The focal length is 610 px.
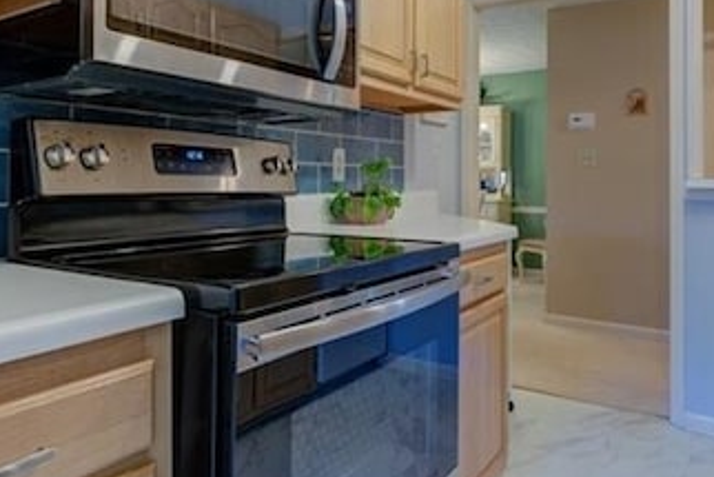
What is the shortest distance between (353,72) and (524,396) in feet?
6.87

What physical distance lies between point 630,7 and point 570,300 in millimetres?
2153

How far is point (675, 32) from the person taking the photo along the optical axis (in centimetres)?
245

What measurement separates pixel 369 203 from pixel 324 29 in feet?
2.63

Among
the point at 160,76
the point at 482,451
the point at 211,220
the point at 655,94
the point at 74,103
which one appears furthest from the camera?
the point at 655,94

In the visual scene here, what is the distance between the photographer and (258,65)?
1275 millimetres

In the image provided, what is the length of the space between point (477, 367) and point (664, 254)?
283 centimetres

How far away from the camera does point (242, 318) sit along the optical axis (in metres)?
0.89

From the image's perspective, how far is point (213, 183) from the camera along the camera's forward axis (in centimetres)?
158

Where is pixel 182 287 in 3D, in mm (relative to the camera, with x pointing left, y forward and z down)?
(250, 907, 66)

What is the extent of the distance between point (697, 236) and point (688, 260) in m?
0.11

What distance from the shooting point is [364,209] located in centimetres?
210

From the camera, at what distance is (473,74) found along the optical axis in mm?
3121

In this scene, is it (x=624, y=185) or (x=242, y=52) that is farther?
(x=624, y=185)

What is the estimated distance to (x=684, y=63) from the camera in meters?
2.44

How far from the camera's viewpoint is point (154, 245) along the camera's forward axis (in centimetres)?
140

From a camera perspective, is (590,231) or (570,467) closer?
(570,467)

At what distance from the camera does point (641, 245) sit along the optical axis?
13.7 ft

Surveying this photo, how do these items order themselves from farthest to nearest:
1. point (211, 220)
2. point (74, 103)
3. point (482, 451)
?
point (482, 451) → point (211, 220) → point (74, 103)

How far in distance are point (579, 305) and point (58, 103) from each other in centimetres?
398

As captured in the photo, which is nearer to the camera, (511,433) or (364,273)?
(364,273)

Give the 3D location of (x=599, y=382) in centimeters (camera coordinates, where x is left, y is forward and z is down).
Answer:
(-129, 321, 74)

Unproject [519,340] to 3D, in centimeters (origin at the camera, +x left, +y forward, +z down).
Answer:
(-110, 409, 66)
